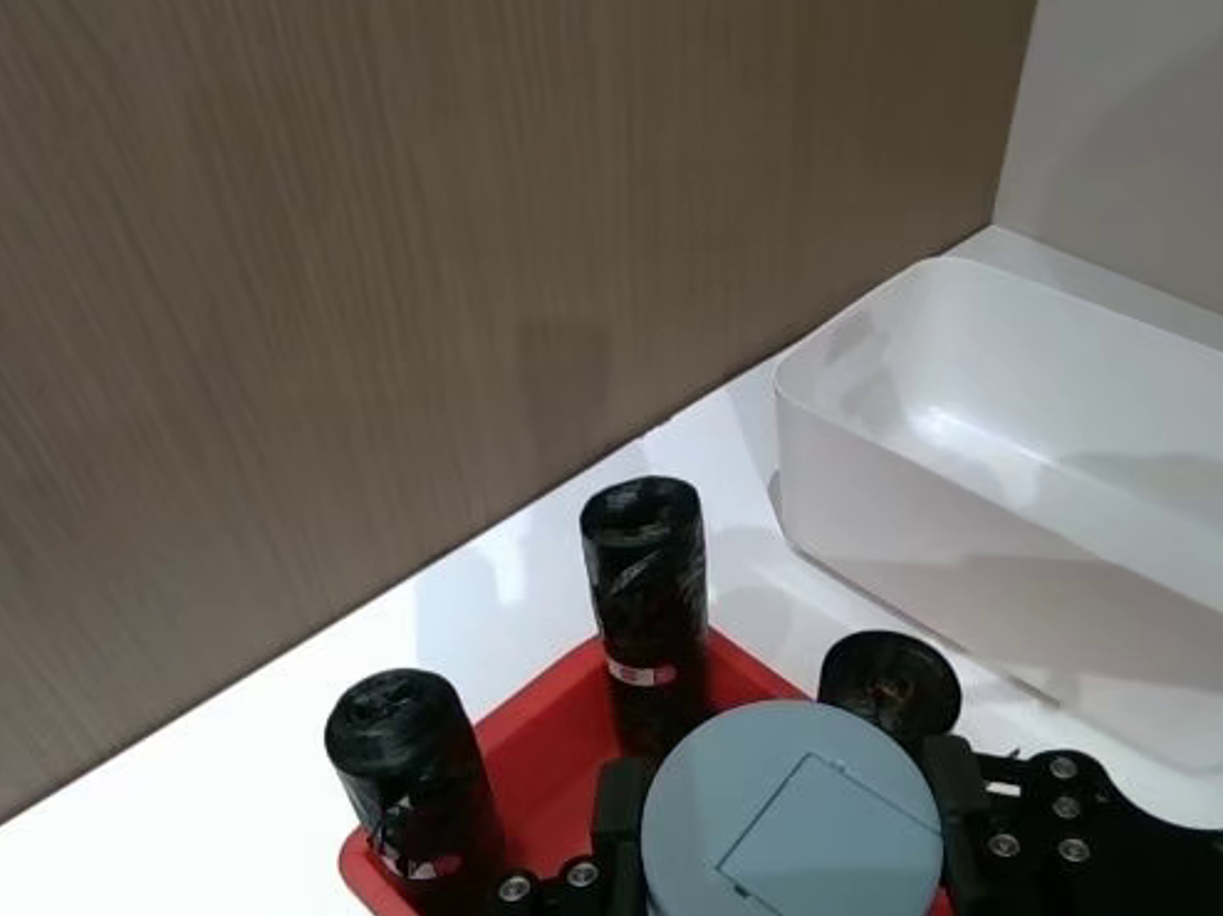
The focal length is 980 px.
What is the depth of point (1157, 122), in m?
0.761
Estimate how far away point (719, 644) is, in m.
0.447
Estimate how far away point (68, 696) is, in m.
0.446
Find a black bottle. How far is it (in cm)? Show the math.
Pixel: (639, 528)
Endpoints: (601, 625), (706, 608)
Size in pixels = sqrt((706 - 601)**2 + (625 - 608)**2) = 106 px
Physical size ~ 4.4 cm
Depth = focal length * physical size / size in pixels = 980 * 4.4 / 106 = 40.7 cm
